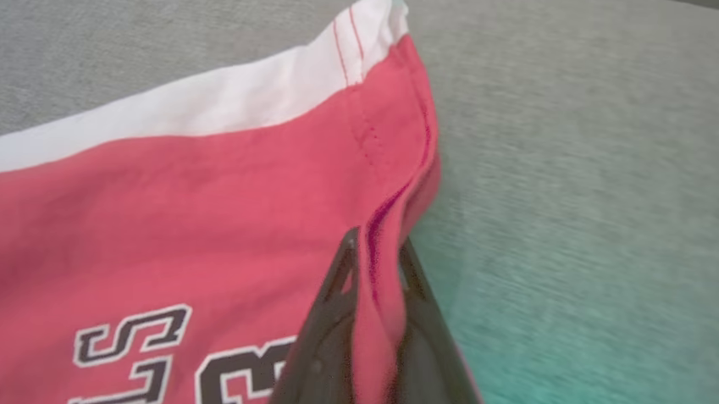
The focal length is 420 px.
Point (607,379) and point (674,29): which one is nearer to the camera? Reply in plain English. Of point (607,379) and point (674,29), the one in front from the camera's view is point (607,379).
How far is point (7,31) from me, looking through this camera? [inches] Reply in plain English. Point (7,31) sits 6.1 in from the camera.
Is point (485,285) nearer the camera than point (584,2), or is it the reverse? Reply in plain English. Checking point (485,285) against point (584,2), the one with less depth is point (485,285).
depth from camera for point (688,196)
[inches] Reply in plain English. The distance from the camera to point (688,196) is 4.0 in.
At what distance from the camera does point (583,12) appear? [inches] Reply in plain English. In this image, the depth of point (583,12) is roughly 5.3 in.
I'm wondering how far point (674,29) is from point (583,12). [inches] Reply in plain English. Point (674,29) lies at a distance from point (583,12) of about 1.1 in.
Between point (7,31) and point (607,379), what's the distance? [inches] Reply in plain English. The segment joining point (7,31) and point (607,379) has a length of 8.8 in.
